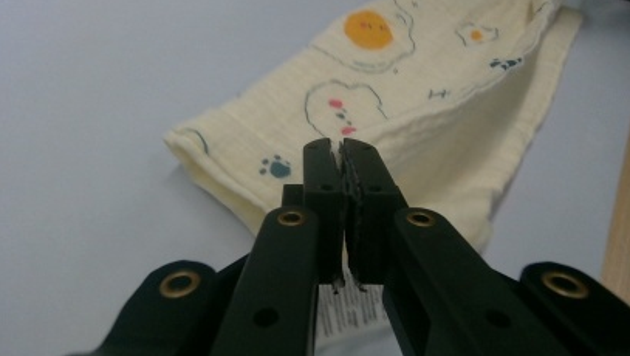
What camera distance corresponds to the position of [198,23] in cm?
25.5

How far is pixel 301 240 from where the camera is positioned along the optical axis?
0.230ft

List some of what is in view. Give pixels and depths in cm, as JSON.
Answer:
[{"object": "white care label", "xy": [350, 305], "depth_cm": 11.6}]

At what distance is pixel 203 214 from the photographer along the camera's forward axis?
0.541 ft

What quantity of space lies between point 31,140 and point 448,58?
267 mm

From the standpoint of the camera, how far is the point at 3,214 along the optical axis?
0.161m

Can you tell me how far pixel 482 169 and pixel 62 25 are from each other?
0.307m

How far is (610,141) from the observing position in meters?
0.201

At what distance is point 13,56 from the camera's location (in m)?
0.228

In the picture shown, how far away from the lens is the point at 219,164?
0.161 metres

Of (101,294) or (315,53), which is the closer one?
(101,294)

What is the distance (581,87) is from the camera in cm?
22.9

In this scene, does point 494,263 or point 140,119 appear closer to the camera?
point 494,263

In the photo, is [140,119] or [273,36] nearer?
[140,119]

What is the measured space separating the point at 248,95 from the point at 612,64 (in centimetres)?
26.1

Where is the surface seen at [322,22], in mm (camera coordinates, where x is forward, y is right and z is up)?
(258, 6, 120)

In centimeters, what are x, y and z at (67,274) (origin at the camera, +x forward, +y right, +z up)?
(14.6, -10.8, -4.2)

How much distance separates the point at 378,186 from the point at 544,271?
0.126 ft
